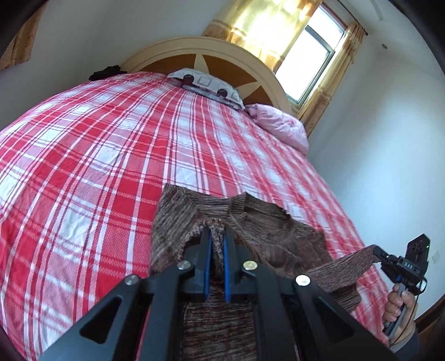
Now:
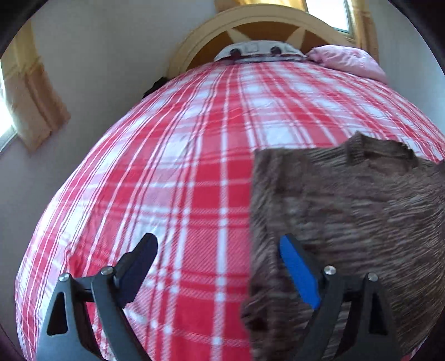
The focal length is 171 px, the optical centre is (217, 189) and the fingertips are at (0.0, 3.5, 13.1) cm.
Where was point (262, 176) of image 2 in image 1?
[166, 203]
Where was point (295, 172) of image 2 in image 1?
[189, 208]
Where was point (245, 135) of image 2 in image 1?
[162, 167]
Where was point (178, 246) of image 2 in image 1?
[99, 236]
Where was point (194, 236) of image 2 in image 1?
[112, 231]
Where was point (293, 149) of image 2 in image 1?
[192, 190]
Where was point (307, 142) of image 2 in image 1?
[204, 188]
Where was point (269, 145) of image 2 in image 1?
[177, 182]
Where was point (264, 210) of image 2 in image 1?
[162, 226]
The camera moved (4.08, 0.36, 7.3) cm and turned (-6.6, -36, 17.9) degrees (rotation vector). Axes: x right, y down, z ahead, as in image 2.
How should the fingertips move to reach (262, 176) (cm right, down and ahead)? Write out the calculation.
Match in image 1: (166, 203)
Lens distortion: too large to triangulate
Depth ~ 17.1 cm
Right of the camera ~ 4.7 cm
Down from the camera ~ -1.4 cm
Offset = (right, down, depth) - fingertips = (4.7, -1.4, 17.1) - (0.0, 3.5, 13.1) = (4.7, -4.9, 4.0) cm
Between the fingers? no
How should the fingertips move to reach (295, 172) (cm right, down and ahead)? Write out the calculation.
Match in image 1: (189, 208)
Lens distortion: too large to triangulate
Depth ~ 16.1 cm
Right of the camera ~ 8.0 cm
Down from the camera ~ -1.7 cm
Offset = (right, down, depth) - fingertips = (8.0, -1.7, 16.1) - (0.0, 3.5, 13.1) = (8.0, -5.2, 3.0) cm
Between the fingers? no
